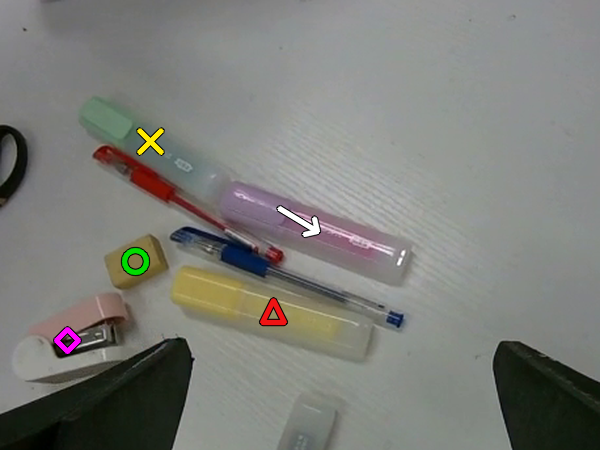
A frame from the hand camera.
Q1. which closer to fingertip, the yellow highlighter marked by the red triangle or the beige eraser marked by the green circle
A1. It's the yellow highlighter.

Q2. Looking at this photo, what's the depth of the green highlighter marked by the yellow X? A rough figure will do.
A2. Looks like 13 in.

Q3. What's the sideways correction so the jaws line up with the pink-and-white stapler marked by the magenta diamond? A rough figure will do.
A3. Just about 6 in to the left.

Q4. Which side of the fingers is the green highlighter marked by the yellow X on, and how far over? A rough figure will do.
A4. That's 5 in to the left.

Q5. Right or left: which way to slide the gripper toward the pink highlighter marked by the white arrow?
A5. The answer is left.

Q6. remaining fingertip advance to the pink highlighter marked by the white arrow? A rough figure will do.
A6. 5 in in the pointing direction.

